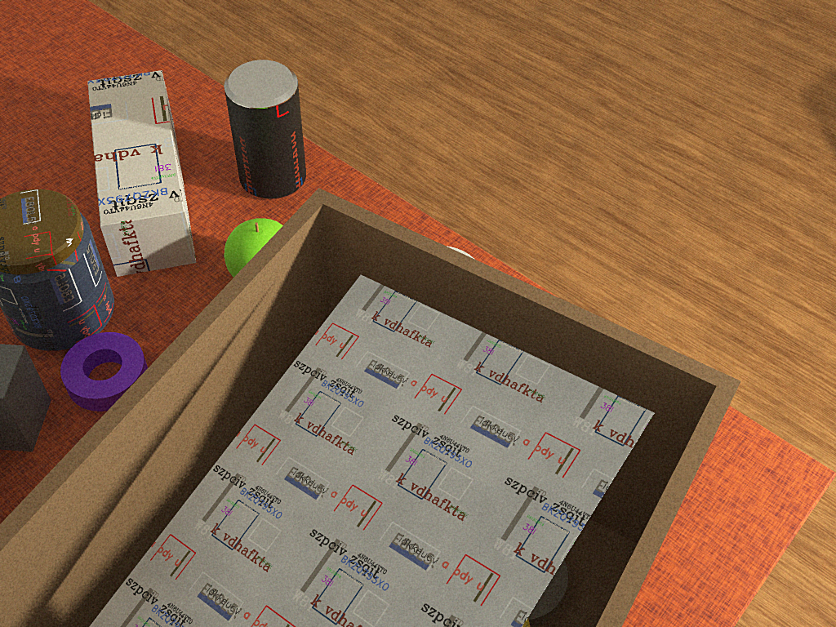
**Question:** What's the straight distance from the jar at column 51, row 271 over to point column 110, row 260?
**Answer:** 14cm

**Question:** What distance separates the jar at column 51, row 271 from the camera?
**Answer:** 79cm

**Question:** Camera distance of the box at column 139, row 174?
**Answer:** 90cm

